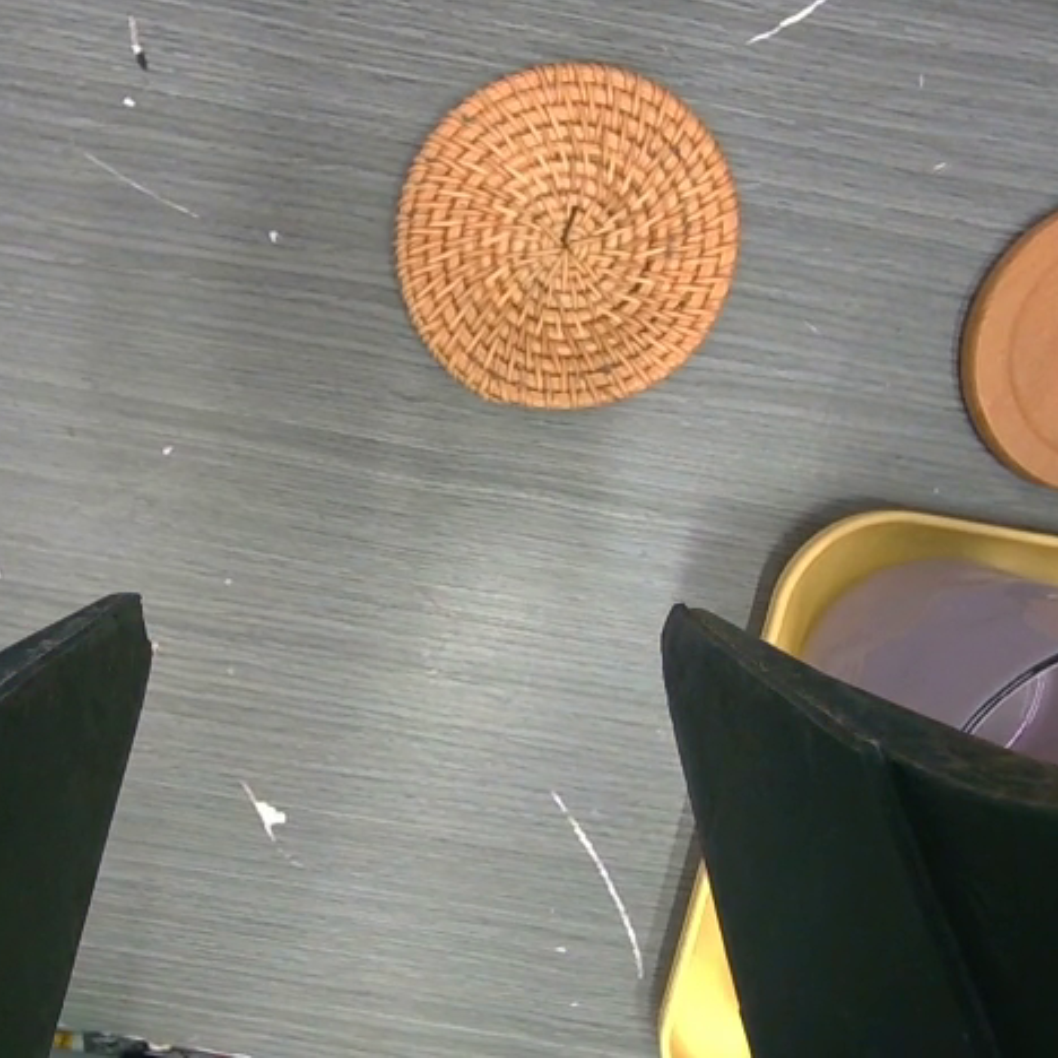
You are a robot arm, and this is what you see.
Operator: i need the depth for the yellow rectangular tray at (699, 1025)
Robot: roughly 310 millimeters
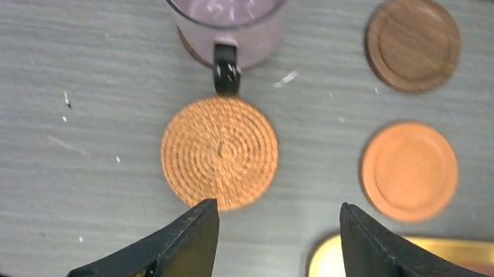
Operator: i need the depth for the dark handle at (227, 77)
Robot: roughly 229 millimeters
